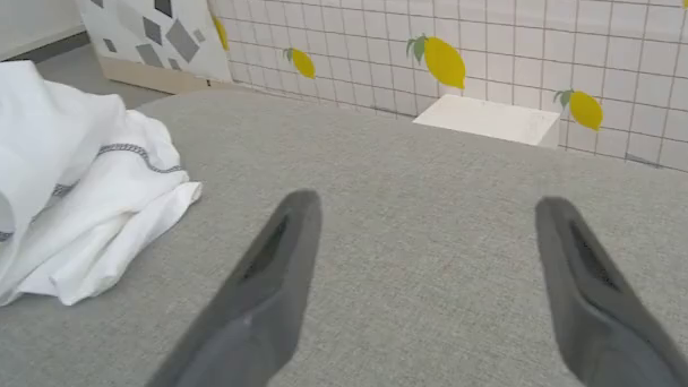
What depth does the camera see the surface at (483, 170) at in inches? 15 in.
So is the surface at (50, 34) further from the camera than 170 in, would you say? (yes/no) No.
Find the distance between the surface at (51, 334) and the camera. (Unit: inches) 12 in.
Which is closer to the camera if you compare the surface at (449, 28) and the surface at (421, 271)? The surface at (421, 271).
